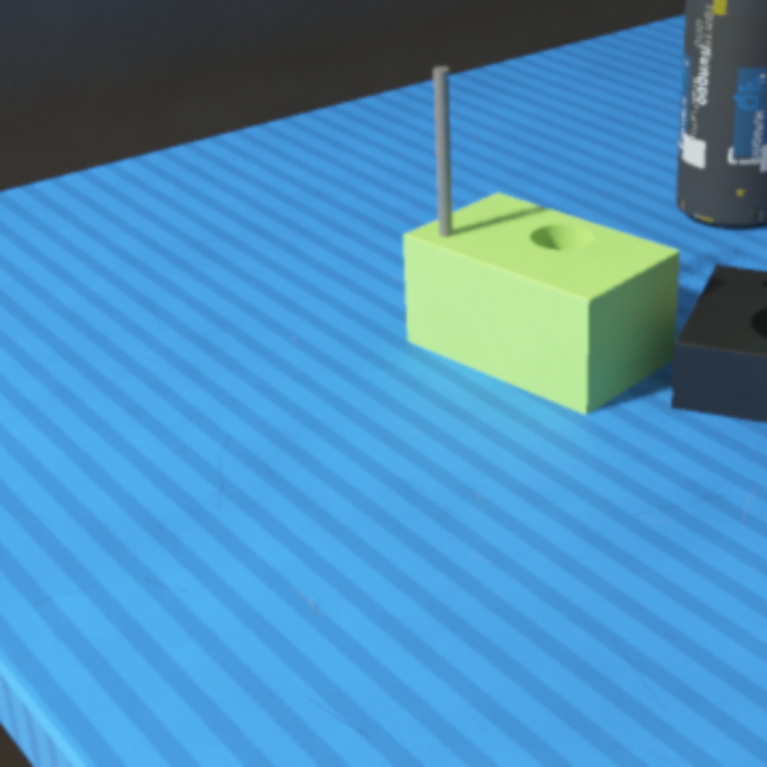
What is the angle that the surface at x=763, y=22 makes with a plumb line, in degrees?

0 degrees.

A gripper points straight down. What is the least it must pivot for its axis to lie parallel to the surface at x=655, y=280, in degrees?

1 degree.

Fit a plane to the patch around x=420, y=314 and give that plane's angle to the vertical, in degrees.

0 degrees.

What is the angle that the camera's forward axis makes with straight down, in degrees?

61 degrees.

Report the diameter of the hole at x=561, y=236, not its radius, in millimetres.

25 millimeters.

